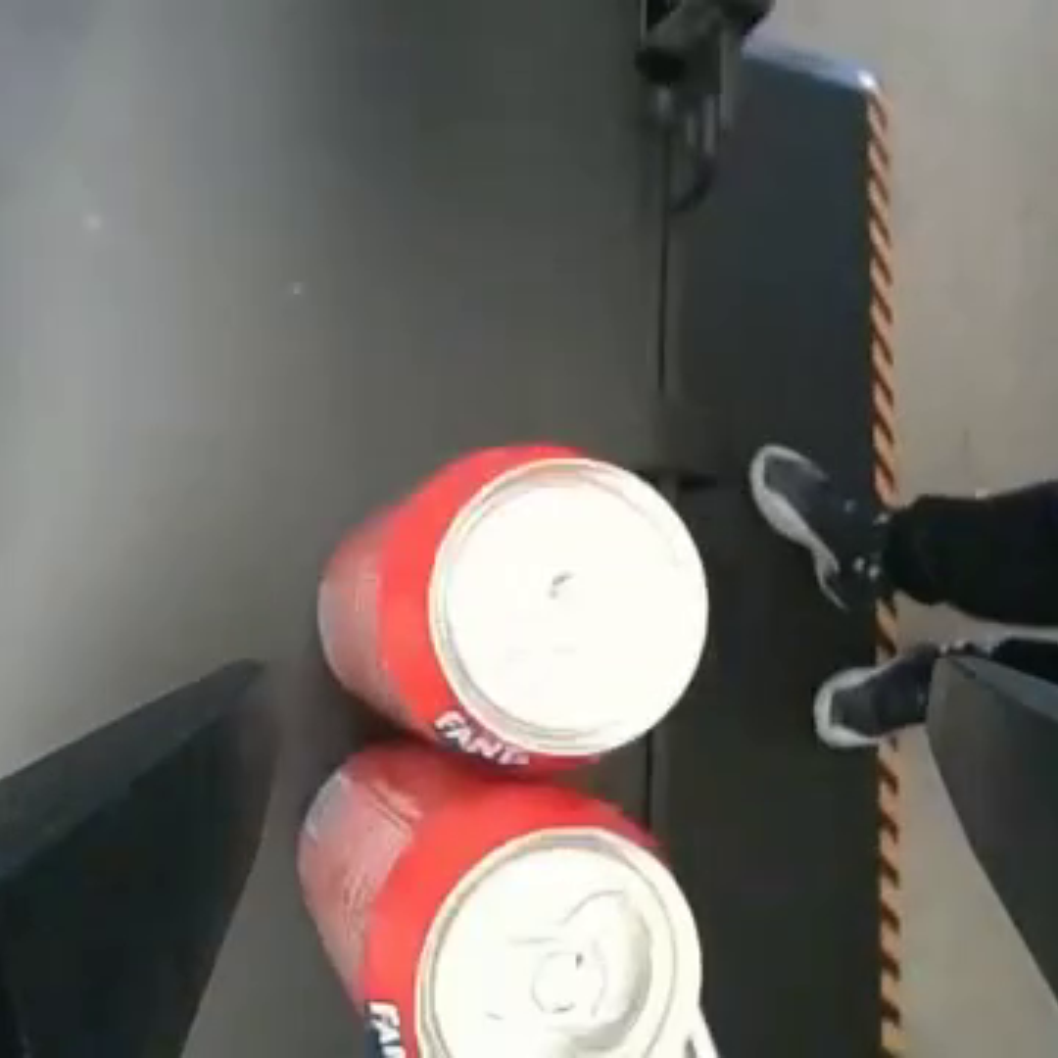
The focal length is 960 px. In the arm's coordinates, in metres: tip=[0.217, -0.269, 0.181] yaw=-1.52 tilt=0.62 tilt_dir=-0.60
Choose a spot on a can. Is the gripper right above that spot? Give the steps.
Can: pixel (515, 589)
Where the gripper would land: (438, 692)
Gap right in the picture ≈ 0.013 m
Gap up in the picture ≈ 0.017 m
Picture right, in the arm's axes = (cos(yaw), sin(yaw)) = (cos(-1.52), sin(-1.52)) = (0.051, -0.999)
Picture up, in the arm's axes = (-sin(yaw), cos(yaw)) = (0.999, 0.051)
Move = gap right × picture right + gap up × picture up = 0.013 × (0.051, -0.999) + 0.017 × (0.999, 0.051) = (0.018, -0.012) m
Goal = tip + move = (0.217, -0.269) + (0.018, -0.012) = (0.235, -0.281) m
Distance to move = √(0.018² + (-0.012)²) = 0.022 m
Lined up (within 0.02 m)? 0.022 ≥ 0.02, so no
